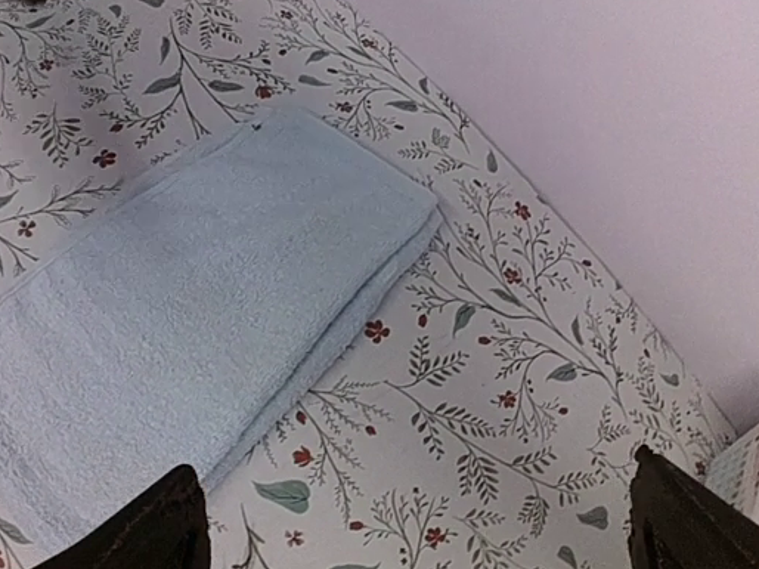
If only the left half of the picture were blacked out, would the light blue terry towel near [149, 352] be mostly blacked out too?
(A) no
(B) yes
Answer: (B)
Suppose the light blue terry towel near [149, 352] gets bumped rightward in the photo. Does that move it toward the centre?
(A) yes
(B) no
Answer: (A)
